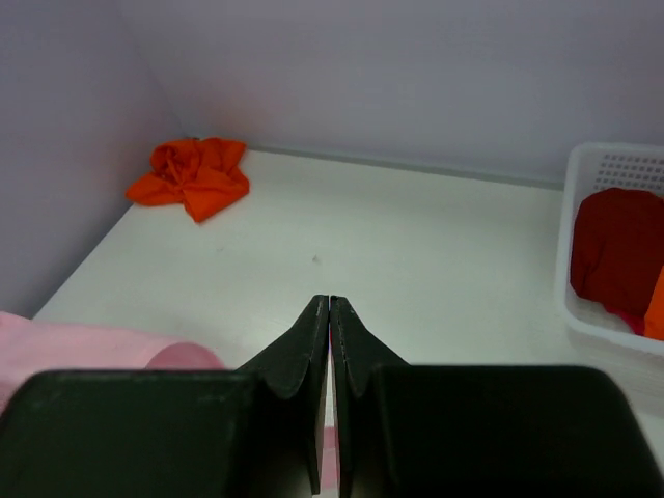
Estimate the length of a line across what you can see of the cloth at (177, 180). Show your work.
Actual size ≈ 25.4 cm
Edge pixels: (134, 182), (246, 178)
Apparent size = √((246 − 134)² + (182 − 178)²) = 112 px
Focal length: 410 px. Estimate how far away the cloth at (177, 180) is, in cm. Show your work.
Depth = focal length × actual size / apparent size = 410 × 25.4 / 112 = 93.0 cm
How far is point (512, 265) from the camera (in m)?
0.64
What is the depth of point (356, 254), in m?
0.71
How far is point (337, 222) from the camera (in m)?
0.77
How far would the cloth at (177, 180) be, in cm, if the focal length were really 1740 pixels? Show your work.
Depth = focal length × actual size / apparent size = 1740 × 25.4 / 112 = 394.6 cm
